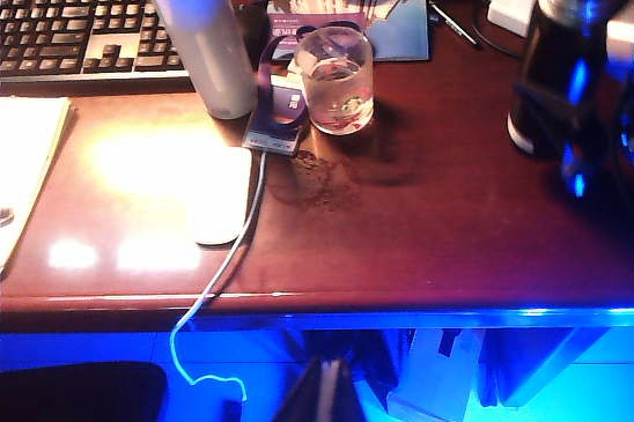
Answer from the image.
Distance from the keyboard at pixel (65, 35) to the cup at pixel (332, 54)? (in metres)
0.352 metres.
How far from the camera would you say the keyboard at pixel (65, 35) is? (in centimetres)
63.8 centimetres.
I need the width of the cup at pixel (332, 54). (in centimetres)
6.9 centimetres.
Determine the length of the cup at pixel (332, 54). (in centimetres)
11.5 centimetres.
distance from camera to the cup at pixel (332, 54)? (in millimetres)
530 millimetres.
